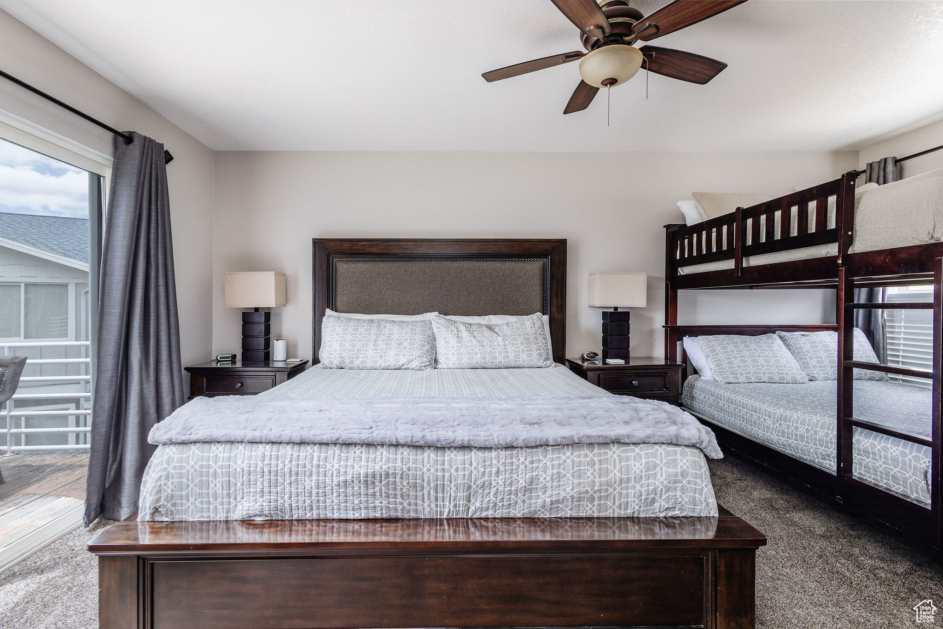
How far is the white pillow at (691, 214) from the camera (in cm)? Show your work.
Endpoints: (682, 200), (693, 224)
Actual span ≈ 20.2 cm
Span in pixels = √((693 − 682)² + (224 − 200)²) = 26 px
Focal length ≈ 450 px
Depth = focal length × actual span ÷ span in pixels = 450 × 20.2 ÷ 26 = 349.6 cm
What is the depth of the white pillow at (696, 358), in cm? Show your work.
Endpoints: (688, 336), (706, 379)
Actual span ≈ 35.6 cm
Span in pixels = √((706 − 688)² + (379 − 336)²) = 47 px
Depth = focal length × actual span ÷ span in pixels = 450 × 35.6 ÷ 47 = 340.9 cm
